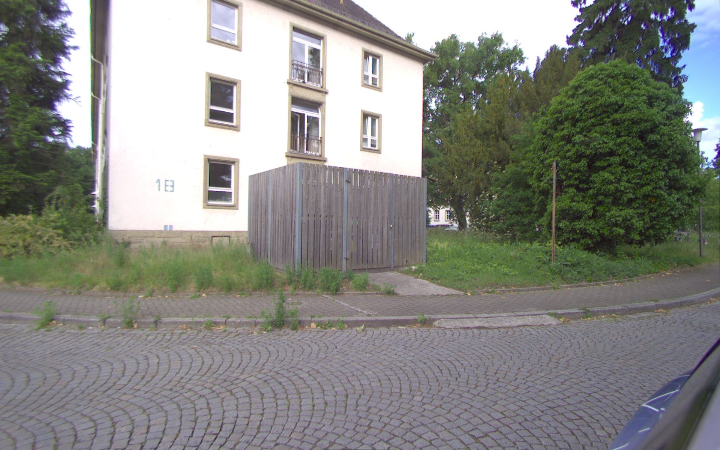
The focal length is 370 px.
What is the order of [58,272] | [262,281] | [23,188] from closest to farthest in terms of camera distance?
[262,281], [58,272], [23,188]

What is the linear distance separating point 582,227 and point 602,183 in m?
1.53

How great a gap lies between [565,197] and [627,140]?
2.39 metres

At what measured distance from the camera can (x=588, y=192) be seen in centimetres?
1274

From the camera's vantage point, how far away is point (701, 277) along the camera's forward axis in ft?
35.2

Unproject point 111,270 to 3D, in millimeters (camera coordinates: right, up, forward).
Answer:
(-5600, -1101, 8565)

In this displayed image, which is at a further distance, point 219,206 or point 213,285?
point 219,206

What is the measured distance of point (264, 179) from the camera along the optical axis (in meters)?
10.0

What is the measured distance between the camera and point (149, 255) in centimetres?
914

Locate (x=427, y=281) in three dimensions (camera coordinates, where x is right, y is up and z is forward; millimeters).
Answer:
(1678, -1362, 8656)

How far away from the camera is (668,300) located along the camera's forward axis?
7383 mm

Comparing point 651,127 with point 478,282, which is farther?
point 651,127

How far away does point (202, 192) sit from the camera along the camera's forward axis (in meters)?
16.1

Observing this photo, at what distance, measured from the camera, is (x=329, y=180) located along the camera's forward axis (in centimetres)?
878

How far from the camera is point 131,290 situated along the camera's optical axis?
24.6 ft

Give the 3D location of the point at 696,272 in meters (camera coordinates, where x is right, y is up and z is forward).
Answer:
(10.89, -1.59, 11.89)

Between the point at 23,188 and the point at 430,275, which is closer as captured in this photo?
the point at 430,275

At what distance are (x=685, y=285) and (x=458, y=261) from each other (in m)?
5.80

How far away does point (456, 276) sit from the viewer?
8653 millimetres

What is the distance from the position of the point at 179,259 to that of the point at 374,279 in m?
4.18

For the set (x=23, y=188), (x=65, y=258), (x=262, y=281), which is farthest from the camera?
(x=23, y=188)

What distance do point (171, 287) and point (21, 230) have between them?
6.51 metres

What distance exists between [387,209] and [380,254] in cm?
115
